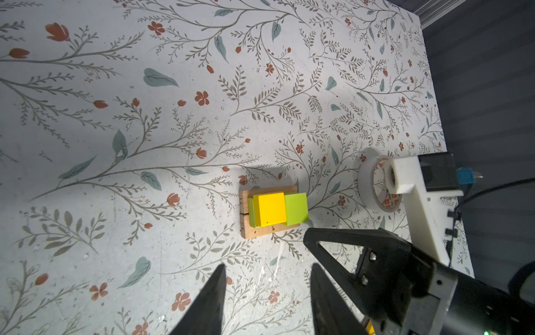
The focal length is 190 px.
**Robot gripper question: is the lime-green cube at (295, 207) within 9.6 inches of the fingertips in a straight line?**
Yes.

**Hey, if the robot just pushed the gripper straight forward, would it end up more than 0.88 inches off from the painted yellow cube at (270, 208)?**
Yes.

